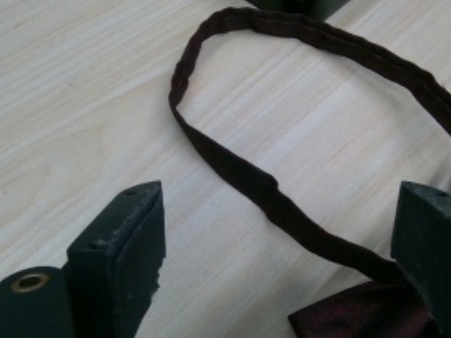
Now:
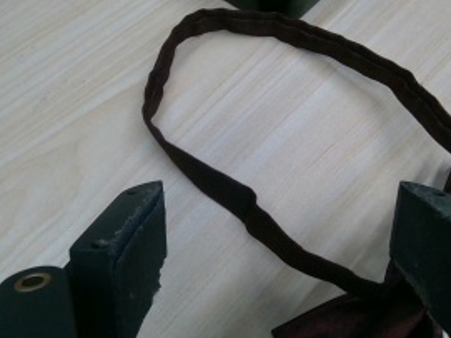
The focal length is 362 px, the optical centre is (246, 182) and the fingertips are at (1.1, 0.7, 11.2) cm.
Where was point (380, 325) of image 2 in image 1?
[398, 313]
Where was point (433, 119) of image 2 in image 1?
out of view
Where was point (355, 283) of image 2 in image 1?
[378, 268]
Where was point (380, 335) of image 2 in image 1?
[399, 323]
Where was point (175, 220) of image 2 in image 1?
[195, 205]
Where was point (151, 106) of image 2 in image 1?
[177, 93]
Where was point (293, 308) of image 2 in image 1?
[312, 294]
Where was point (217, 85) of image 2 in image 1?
[240, 80]
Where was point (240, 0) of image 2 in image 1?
[265, 3]
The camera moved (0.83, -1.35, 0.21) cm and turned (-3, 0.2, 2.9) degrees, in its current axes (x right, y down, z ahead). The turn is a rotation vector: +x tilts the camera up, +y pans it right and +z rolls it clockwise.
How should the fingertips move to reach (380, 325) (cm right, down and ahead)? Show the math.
Same point in image 1: (398, 313)
Lens distortion: small
Corrected for the turn = (398, 313) rotated by (3, -0.2, -2.9) degrees = (400, 284)
Disparity in y = 284 - 325 = -41 px
Pixels from centre = 284 - 182 = 102 px
Depth = (focal length * move down - pixels from centre * move ahead) / disparity = (362 * (-1.35) - 102 * 0.21) / (-41) = (-488.7 - 21.42) / (-41) = -510.12 / (-41) = 12.4 cm
Right of the camera = (x - centre x) * depth / focal length = (380 - 246) * 12.4 / 362 = 4.6 cm
Down from the camera = (y - centre y) * depth / focal length = (325 - 182) * 12.4 / 362 = 4.9 cm
Offset = (right, down, depth) - fingertips = (4.6, 4.9, 12.4) - (1.1, 0.7, 11.2) = (3.5, 4.2, 1.2) cm
Is that point where the fingertips would close? no
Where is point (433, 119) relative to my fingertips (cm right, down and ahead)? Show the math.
Same point in image 1: out of view, so can't triangulate
Estimated depth: about 15.1 cm
Right of the camera = (x - centre x) * depth / focal length = (433 - 246) * 15.1 / 362 = 7.8 cm
Down from the camera = (y - centre y) * depth / focal length = (119 - 182) * 15.1 / 362 = -2.6 cm
Offset = (right, down, depth) - fingertips = (7.8, -2.6, 15.1) - (1.1, 0.7, 11.2) = (6.7, -3.3, 3.9) cm
Is that point where the fingertips would close? no
